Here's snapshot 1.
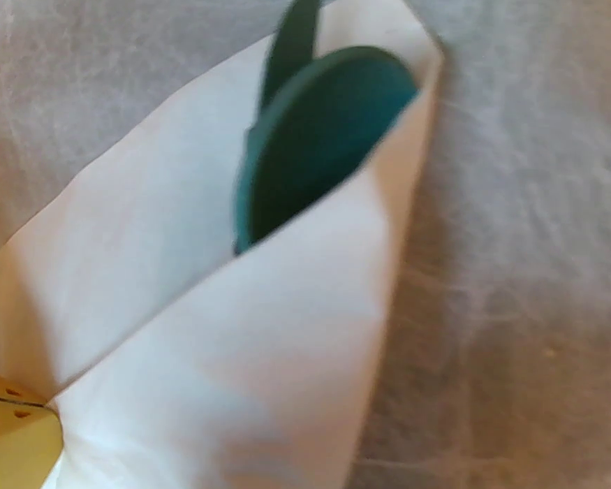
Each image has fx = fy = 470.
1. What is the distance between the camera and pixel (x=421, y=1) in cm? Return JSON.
{"answer_cm": 9.8}
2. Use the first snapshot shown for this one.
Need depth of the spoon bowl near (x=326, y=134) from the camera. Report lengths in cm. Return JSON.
{"answer_cm": 9.2}
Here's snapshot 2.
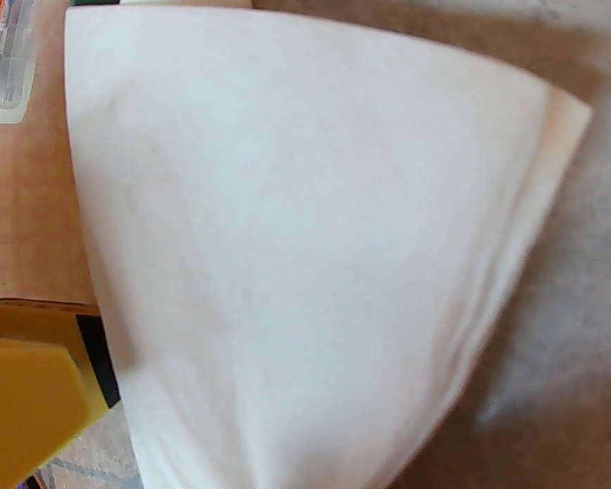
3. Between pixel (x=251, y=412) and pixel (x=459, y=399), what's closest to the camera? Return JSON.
{"answer": "pixel (x=459, y=399)"}
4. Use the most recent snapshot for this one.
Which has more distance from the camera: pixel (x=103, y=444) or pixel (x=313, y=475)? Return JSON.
{"answer": "pixel (x=103, y=444)"}
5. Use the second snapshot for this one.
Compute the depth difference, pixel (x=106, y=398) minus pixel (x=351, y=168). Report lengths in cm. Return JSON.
{"answer_cm": 5.0}
